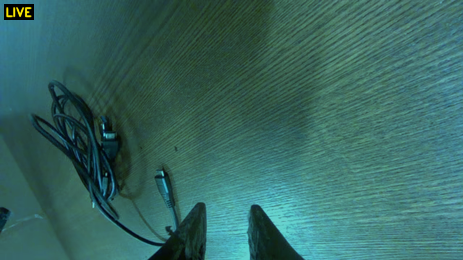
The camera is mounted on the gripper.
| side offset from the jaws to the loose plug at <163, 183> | 7.1 centimetres to the left. |
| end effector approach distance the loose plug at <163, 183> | 13.0 centimetres. |
